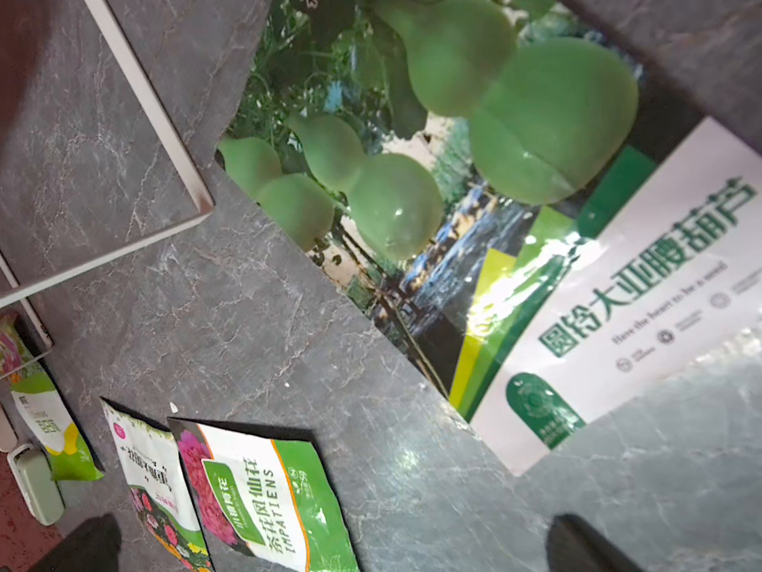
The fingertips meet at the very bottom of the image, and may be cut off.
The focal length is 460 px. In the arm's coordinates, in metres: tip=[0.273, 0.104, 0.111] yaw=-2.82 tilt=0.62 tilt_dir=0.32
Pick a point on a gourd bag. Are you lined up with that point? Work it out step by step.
Gourd bag: pixel (492, 169)
Going straight down, the gripper lands at: (486, 327)
Error right in the picture ≈ -0.005 m
Error up in the picture ≈ 0.053 m
Picture right, in the arm's axes = (cos(yaw), sin(yaw)) = (cos(-2.82), sin(-2.82)) = (-0.949, -0.316)
Picture up, in the arm's axes = (-sin(yaw), cos(yaw)) = (0.316, -0.949)
Move = error right × picture right + error up × picture up = -0.005 × (-0.949, -0.316) + 0.053 × (0.316, -0.949) = (0.021, -0.049) m
New position = tip + move = (0.273, 0.104) + (0.021, -0.049) = (0.294, 0.055) m
Length of the move = √(0.021² + (-0.049)²) = 0.053 m
Lined up (within 0.02 m)? 0.053 ≥ 0.02, so no
